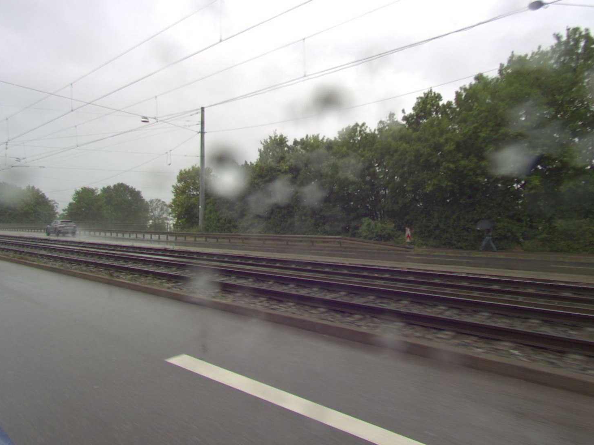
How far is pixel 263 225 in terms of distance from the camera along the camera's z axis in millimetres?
32294

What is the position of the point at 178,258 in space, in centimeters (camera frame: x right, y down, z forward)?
(-431, 126, 1469)

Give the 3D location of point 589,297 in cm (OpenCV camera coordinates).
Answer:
(476, 119, 662)

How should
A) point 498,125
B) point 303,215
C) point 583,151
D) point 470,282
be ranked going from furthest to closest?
1. point 303,215
2. point 498,125
3. point 583,151
4. point 470,282

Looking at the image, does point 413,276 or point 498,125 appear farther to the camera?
point 498,125

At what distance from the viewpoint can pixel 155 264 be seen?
12751 millimetres

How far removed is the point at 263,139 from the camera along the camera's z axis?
35.3 m

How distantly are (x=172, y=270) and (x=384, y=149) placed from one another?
19.2m

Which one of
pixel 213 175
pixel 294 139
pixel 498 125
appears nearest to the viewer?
pixel 498 125

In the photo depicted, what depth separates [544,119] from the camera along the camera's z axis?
20.1 metres

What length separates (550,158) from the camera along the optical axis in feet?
67.1

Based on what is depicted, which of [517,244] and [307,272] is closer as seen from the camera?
[307,272]

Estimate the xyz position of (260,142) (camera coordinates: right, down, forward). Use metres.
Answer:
(-3.20, -6.88, 35.57)

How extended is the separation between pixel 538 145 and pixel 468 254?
670cm

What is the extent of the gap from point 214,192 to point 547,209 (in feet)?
97.1

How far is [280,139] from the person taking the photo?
3544cm

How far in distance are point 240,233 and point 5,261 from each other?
20.2 meters

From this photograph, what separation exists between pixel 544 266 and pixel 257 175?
20852mm

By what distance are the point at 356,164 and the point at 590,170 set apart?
13.6 metres

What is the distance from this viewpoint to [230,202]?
119 feet

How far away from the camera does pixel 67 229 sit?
40452mm

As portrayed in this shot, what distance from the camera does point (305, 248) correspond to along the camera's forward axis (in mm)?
25004

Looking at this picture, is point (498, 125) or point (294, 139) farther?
point (294, 139)
